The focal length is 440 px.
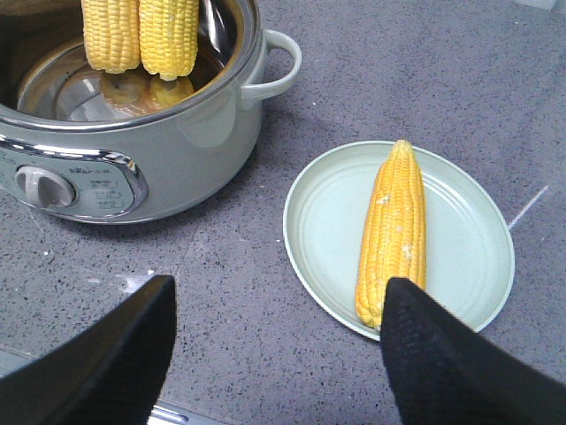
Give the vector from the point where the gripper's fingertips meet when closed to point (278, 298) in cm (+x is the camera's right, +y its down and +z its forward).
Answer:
(-0.4, 5.2, 24.4)

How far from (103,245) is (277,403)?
0.19 metres

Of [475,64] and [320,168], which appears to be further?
[475,64]

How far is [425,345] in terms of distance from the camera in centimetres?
9.2

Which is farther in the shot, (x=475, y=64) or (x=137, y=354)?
(x=475, y=64)

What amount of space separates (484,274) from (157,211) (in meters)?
0.27

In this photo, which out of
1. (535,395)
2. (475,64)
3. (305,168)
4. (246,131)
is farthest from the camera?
(475,64)

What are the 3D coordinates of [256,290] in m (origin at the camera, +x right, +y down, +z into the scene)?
(-0.023, 0.076, 0.367)

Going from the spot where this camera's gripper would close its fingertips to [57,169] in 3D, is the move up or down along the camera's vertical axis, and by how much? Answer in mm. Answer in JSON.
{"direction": "up", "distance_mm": 51}

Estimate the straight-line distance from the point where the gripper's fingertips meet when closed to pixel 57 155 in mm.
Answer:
226

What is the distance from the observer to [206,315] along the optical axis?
1.157ft

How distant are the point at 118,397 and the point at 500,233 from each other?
37.4cm

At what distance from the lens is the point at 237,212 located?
0.41m

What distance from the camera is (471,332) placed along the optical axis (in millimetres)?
90

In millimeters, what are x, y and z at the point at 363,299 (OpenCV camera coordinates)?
(60, 75, 331)

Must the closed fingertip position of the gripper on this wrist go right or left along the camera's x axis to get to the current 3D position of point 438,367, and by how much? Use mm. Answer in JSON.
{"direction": "right", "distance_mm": 30}

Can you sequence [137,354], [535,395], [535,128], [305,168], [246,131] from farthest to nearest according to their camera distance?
[535,128]
[305,168]
[246,131]
[137,354]
[535,395]

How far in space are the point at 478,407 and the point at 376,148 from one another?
375 millimetres

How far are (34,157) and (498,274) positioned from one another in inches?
14.10

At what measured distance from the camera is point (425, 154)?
1.402 ft

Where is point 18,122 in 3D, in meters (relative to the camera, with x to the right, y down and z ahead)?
(-0.165, -0.049, 0.274)

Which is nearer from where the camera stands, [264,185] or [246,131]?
[246,131]

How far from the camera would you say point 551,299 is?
1.255ft

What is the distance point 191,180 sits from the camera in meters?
0.34

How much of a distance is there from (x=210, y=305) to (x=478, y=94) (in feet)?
1.30

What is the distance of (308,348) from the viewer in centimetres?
34.4

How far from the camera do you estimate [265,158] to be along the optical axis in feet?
1.46
